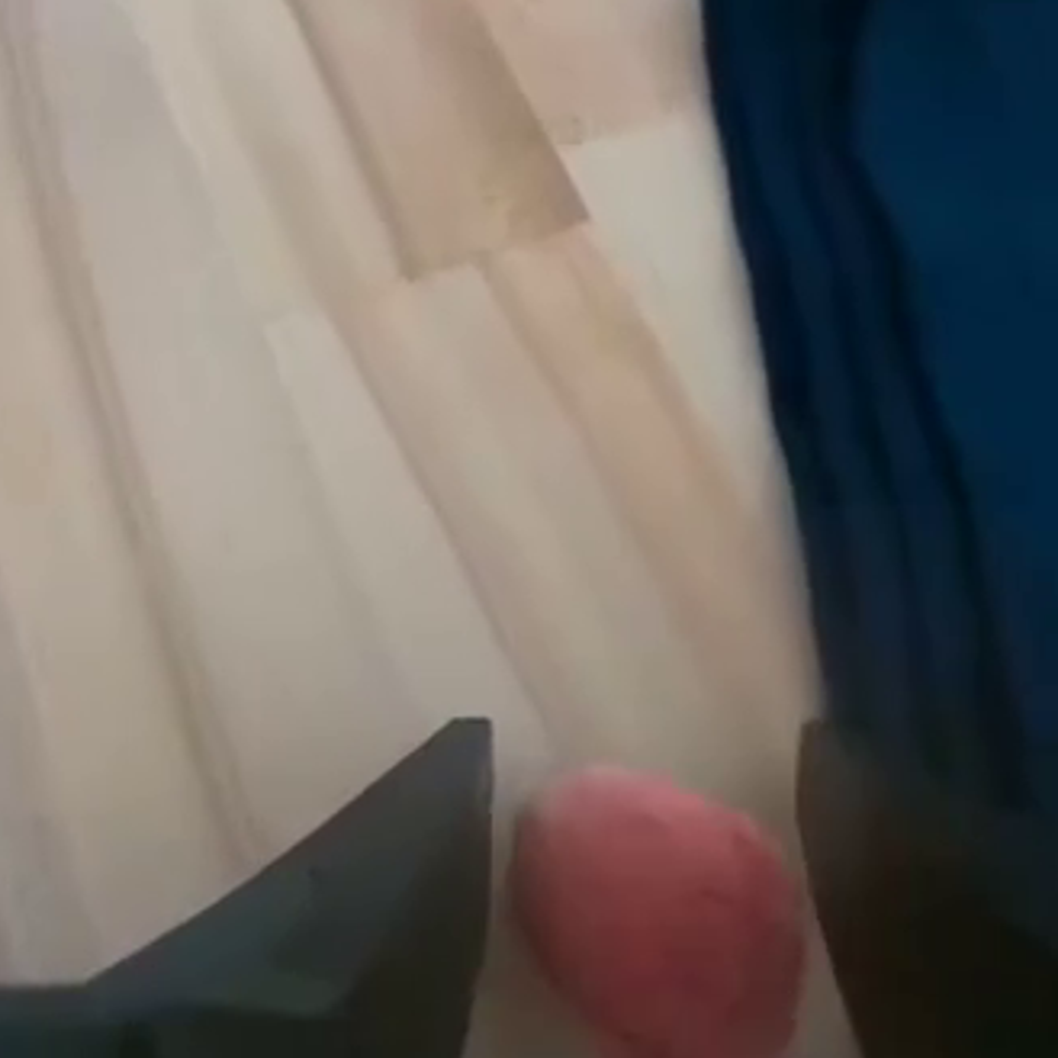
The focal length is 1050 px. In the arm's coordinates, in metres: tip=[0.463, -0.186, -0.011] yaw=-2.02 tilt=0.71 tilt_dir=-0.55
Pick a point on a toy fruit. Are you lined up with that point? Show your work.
Toy fruit: at (657, 930)
Where the gripper would land if lowered straight down: (661, 753)
Gap right in the picture ≈ -0.004 m
Gap up in the picture ≈ -0.017 m
Picture right, in the arm's axes = (cos(yaw), sin(yaw)) = (cos(-2.02), sin(-2.02)) = (-0.434, -0.901)
Picture up, in the arm's axes = (-sin(yaw), cos(yaw)) = (0.901, -0.434)
Move = gap right × picture right + gap up × picture up = -0.004 × (-0.434, -0.901) + (-0.017) × (0.901, -0.434) = (-0.014, 0.011) m
New position = tip + move = (0.463, -0.186) + (-0.014, 0.011) = (0.449, -0.175) m
Length of the move = √((-0.014)² + 0.011²) = 0.018 m
Lined up (within 0.02 m)? 0.018 < 0.02, so yes
